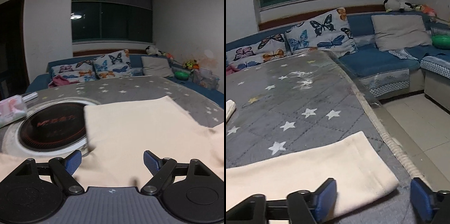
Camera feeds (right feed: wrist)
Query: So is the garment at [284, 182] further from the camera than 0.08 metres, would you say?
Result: yes
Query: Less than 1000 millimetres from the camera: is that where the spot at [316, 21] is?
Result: no
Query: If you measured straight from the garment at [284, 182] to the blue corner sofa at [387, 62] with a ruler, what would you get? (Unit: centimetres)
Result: 151.1
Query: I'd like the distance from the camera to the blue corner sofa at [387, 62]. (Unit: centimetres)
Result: 155.2
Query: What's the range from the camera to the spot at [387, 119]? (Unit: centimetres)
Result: 25.8
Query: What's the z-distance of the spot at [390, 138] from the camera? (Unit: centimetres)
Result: 21.9
